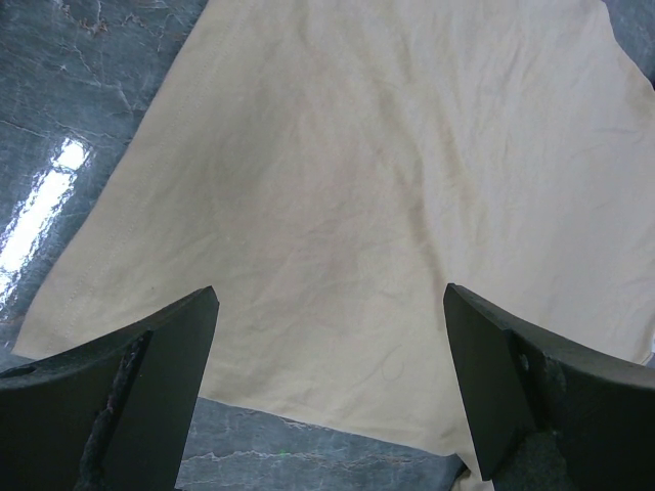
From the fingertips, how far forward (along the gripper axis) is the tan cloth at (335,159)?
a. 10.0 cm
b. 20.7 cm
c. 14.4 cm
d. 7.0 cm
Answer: c. 14.4 cm
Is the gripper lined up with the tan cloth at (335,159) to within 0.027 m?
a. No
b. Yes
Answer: a. No
